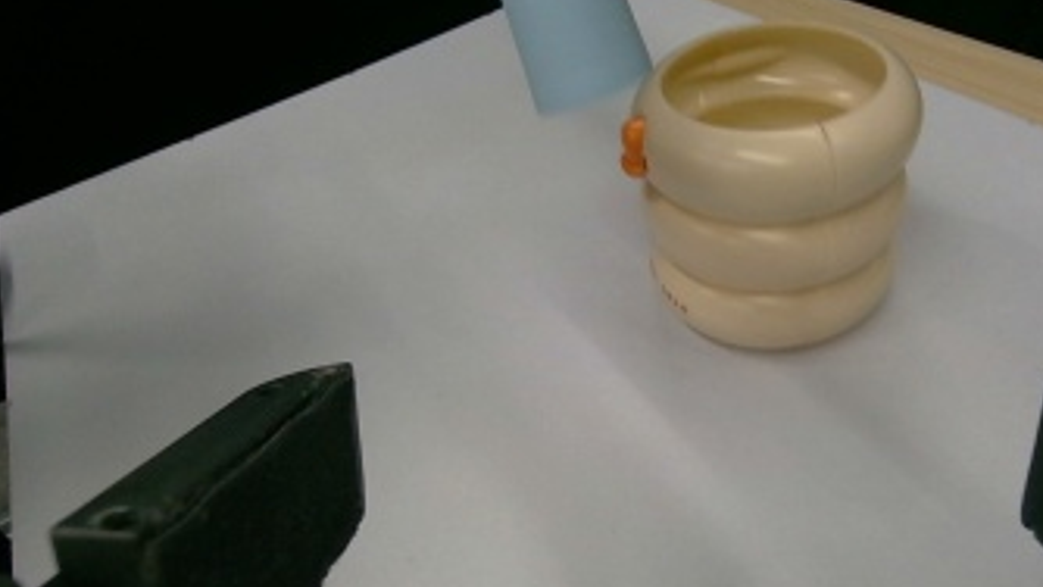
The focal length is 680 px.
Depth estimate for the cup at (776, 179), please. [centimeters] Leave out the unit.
21.5
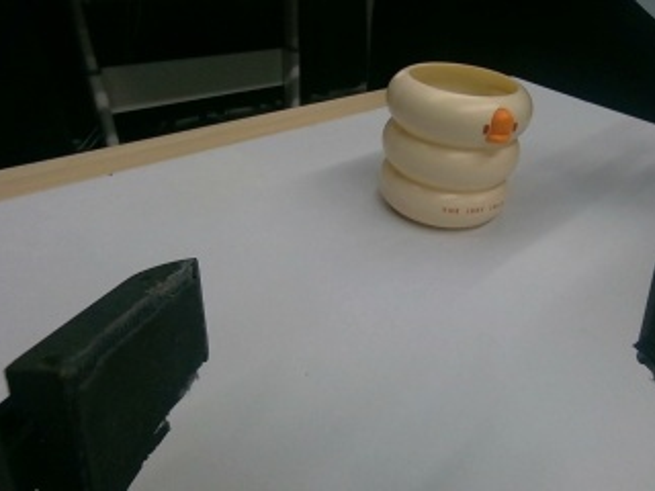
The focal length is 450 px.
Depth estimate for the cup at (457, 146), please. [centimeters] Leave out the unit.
29.3
